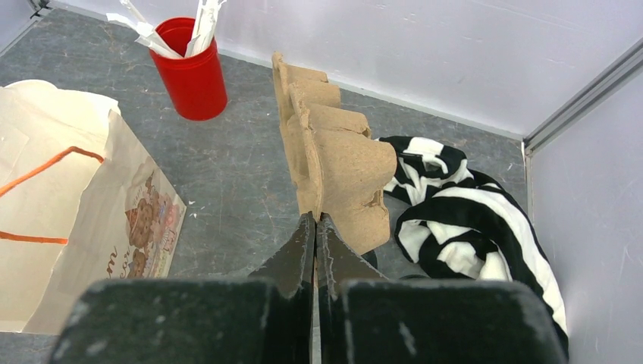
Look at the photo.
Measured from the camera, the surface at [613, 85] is 553 millimetres away.
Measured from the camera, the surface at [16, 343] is 448 millimetres away.
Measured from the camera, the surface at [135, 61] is 699 millimetres away.
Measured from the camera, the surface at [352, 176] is 151 millimetres away.
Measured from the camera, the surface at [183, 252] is 526 millimetres away.
